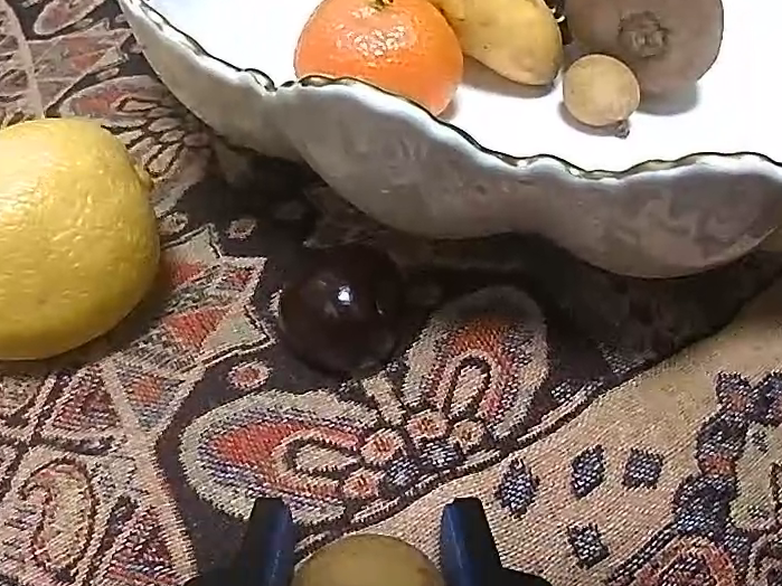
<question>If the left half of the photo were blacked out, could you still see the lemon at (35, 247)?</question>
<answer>no</answer>
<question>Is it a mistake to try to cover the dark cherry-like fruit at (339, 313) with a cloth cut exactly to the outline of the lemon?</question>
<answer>no</answer>
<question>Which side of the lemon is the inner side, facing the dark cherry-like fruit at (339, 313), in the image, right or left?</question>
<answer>right</answer>
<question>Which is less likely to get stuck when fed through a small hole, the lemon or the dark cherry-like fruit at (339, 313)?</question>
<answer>the dark cherry-like fruit</answer>
